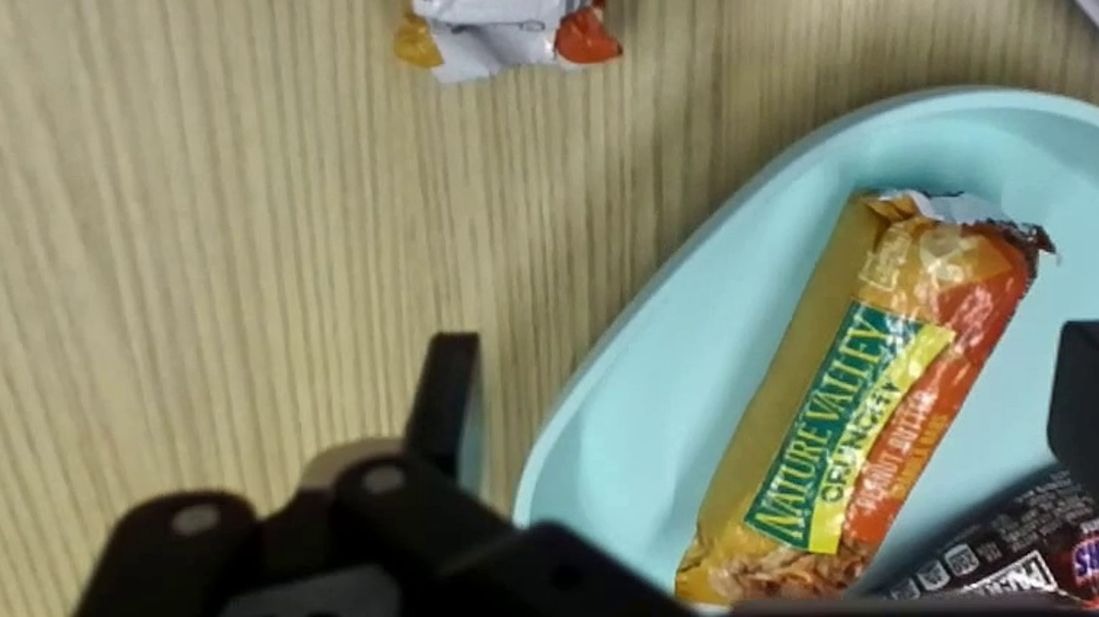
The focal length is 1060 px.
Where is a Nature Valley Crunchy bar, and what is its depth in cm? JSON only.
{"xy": [925, 271], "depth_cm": 23.0}
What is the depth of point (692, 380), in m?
0.271
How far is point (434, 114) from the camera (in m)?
0.238
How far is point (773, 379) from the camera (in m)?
0.260
